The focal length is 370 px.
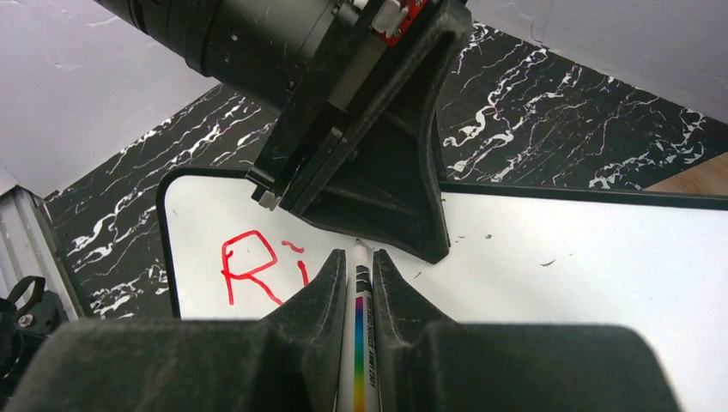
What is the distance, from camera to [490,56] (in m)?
0.567

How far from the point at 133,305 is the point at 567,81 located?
63.8cm

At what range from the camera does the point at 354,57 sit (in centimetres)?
10.7

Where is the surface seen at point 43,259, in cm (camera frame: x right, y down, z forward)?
(-43.6, 6.7, 49.9)

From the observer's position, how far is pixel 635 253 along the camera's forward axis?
16.9 centimetres

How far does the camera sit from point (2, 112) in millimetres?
504

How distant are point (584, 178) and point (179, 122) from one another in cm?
59.3

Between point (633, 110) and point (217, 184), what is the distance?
519mm

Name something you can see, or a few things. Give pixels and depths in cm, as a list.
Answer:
- marker (358, 335): 10.0 cm

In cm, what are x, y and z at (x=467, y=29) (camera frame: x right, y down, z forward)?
(2.8, -4.9, 10.1)

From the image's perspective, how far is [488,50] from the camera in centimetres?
57.5

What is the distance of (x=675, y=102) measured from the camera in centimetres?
47.4

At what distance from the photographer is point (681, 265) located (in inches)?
6.49

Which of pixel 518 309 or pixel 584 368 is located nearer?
pixel 584 368

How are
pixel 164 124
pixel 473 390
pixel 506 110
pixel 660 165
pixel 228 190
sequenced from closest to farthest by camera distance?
1. pixel 473 390
2. pixel 228 190
3. pixel 660 165
4. pixel 506 110
5. pixel 164 124

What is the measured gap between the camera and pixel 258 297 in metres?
0.221

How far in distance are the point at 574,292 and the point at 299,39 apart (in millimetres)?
165

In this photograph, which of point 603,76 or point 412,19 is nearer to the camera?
point 412,19
